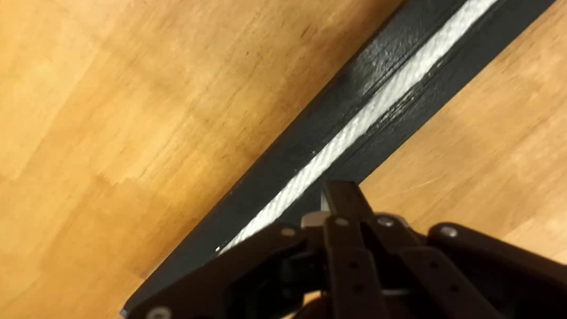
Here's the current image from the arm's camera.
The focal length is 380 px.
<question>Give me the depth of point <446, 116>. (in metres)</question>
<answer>0.323m.</answer>
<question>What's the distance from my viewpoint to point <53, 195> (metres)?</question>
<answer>0.358m.</answer>
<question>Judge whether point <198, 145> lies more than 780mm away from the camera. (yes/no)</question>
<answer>No.</answer>
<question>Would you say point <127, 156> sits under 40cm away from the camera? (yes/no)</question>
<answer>Yes.</answer>
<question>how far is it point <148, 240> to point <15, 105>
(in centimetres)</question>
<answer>16.7cm.</answer>
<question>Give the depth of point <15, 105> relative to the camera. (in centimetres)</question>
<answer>32.4cm.</answer>
